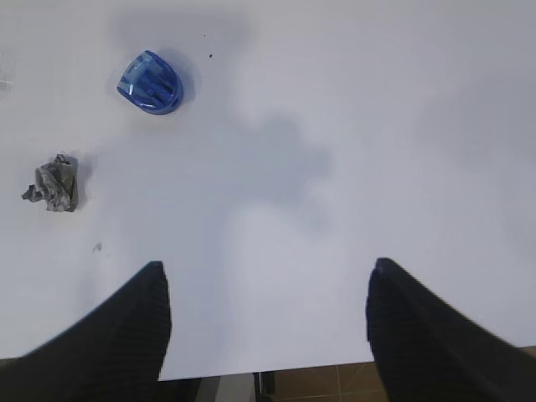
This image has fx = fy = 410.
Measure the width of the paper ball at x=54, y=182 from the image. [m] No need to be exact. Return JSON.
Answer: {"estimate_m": 0.03}
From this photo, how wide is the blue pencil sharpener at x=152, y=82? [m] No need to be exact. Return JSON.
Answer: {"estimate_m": 0.04}
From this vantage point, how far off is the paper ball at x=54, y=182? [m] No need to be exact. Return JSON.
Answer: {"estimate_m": 0.27}
